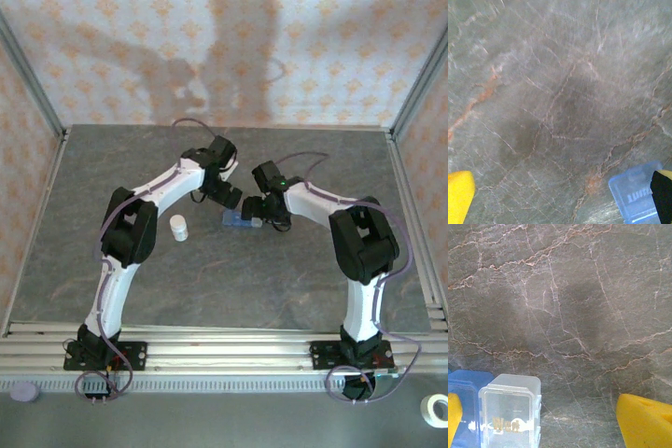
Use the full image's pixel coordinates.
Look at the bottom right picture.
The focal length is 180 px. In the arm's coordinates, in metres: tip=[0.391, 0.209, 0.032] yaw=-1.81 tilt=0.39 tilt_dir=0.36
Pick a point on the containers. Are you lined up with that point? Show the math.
Containers: at (456, 392)
Spot straight below the gripper: (537, 402)
Gap right in the picture ≈ -0.042 m
Gap up in the picture ≈ 0.004 m
Picture right, in the arm's axes = (cos(yaw), sin(yaw)) = (cos(-1.81), sin(-1.81)) = (-0.237, -0.972)
Picture up, in the arm's axes = (-sin(yaw), cos(yaw)) = (0.972, -0.237)
Move = gap right · picture right + gap up · picture up = -0.042 · (-0.237, -0.972) + 0.004 · (0.972, -0.237) = (0.014, 0.040) m
Target = tip + move = (0.391, 0.209) + (0.014, 0.040) = (0.405, 0.249) m
Length of the move = √(0.014² + 0.040²) = 0.042 m
Lined up (within 0.02 m)? 0.042 ≥ 0.02, so no
